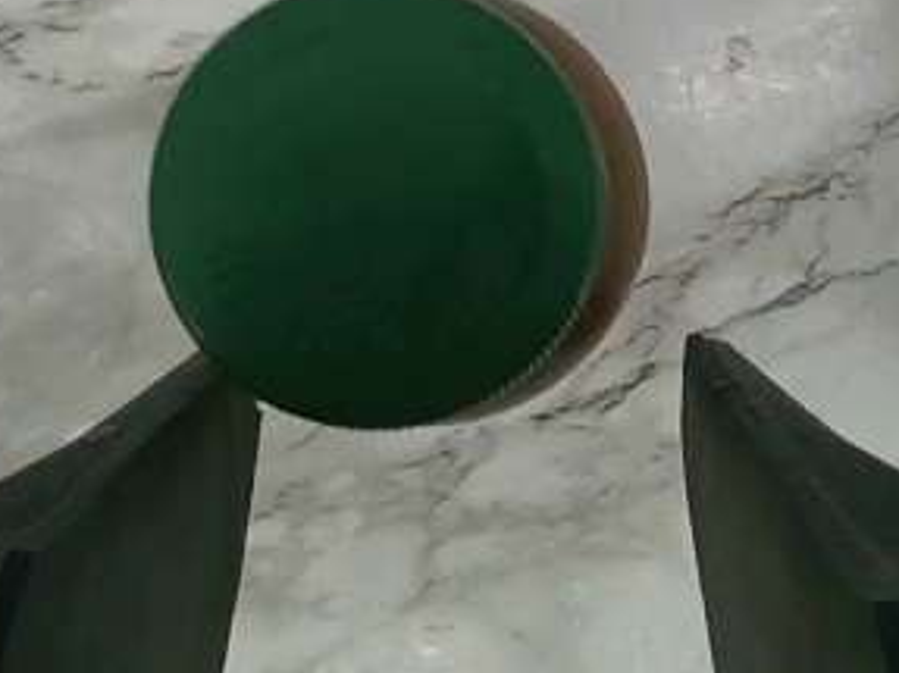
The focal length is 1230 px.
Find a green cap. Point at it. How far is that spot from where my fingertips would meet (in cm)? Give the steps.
Where the fingertips would meet: at (465, 370), depth ≈ 14.9 cm
Green cap: at (374, 183), depth ≈ 10.9 cm
Ahead = object depth - fingertip depth = 10.9 - 14.9 = -4.0 cm
Right of the fingertips ≈ -0.7 cm
Down from the fingertips ≈ -2.2 cm
Total distance = √(ahead² + right² + down²) = √((-4.0)² + (-0.7)² + (-2.2)²) = 4.6 cm
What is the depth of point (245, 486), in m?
0.142
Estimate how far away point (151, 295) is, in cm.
28.1
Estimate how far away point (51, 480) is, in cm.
10.0
